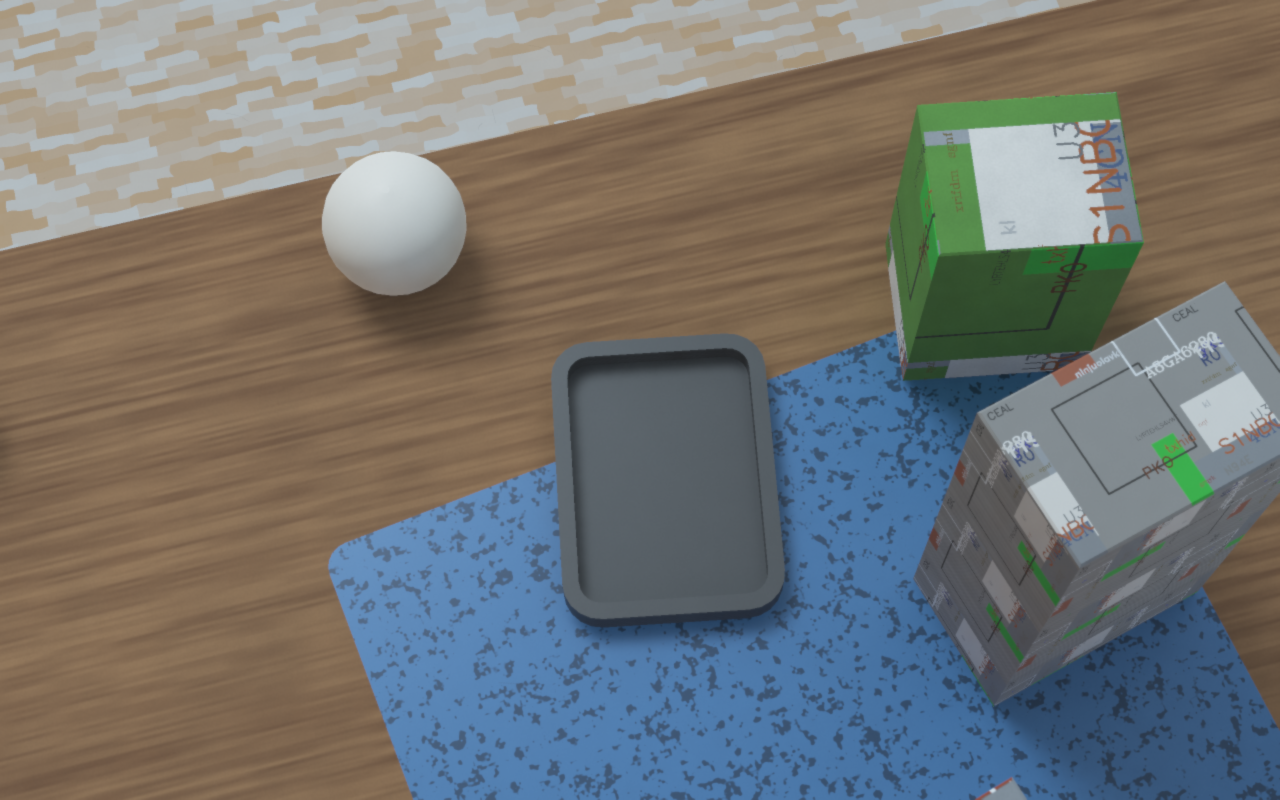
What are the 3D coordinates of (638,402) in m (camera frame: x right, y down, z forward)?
(-0.001, 0.001, 0.819)

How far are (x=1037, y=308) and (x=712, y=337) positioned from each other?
130mm

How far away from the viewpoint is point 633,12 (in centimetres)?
179.7

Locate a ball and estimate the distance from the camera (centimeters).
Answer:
[394,223], 79.3 centimeters

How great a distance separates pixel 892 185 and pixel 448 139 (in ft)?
3.09

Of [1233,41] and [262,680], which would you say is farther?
[1233,41]

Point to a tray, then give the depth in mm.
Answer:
(666, 481), 806 mm

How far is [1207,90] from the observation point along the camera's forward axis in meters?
0.87

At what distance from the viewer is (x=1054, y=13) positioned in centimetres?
88.9

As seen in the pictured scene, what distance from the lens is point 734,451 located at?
811mm

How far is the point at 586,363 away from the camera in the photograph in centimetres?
82.3

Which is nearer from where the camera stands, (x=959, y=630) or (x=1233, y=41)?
(x=959, y=630)

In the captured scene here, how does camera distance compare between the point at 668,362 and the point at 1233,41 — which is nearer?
the point at 668,362

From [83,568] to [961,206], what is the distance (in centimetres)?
35.9

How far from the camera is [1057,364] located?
81.9 cm

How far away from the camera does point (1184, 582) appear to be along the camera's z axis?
75.1 cm

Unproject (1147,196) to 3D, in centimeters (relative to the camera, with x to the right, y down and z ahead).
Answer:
(20.9, -8.4, 85.5)

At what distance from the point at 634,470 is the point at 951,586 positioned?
0.442ft

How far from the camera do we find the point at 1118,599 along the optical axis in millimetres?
706
